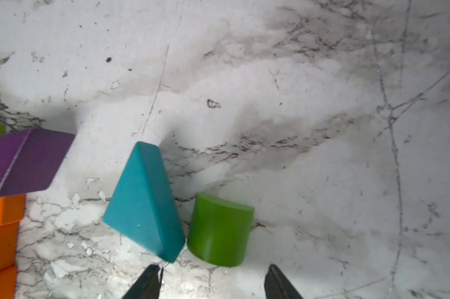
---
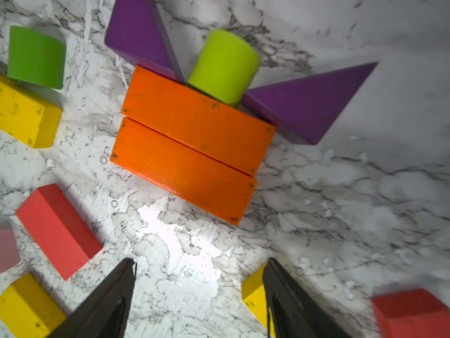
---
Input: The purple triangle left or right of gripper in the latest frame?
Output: left
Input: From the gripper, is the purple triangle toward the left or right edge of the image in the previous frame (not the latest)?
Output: left
